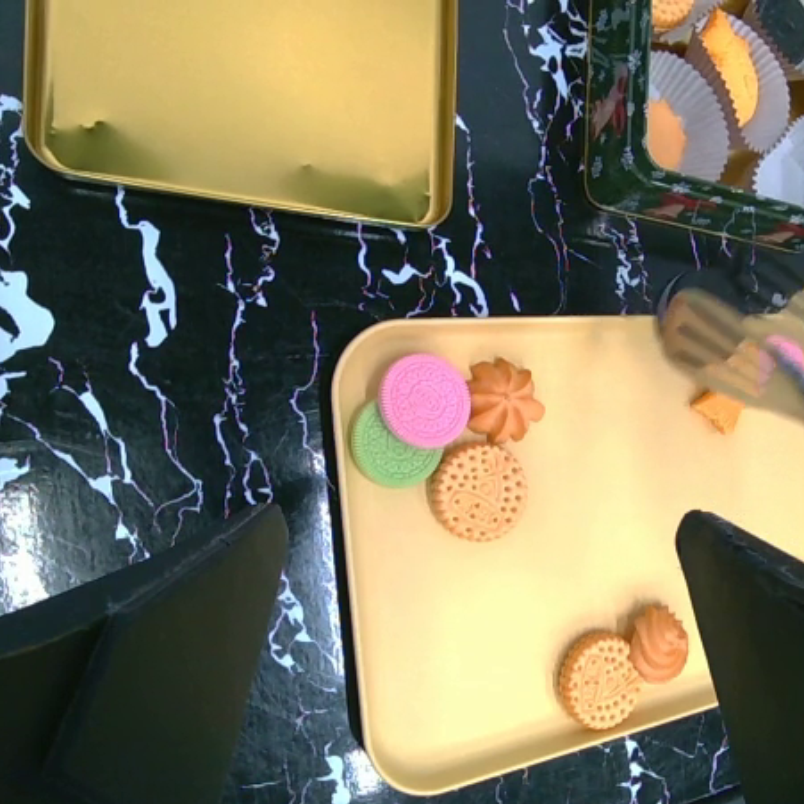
Query: Swiping the orange cookie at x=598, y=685 toward the gripper: left or right, from the camera's view?
Result: left
Query: From the camera's view, which way would the orange cookie have to be slid to move it toward the gripper, left or right?
Result: left
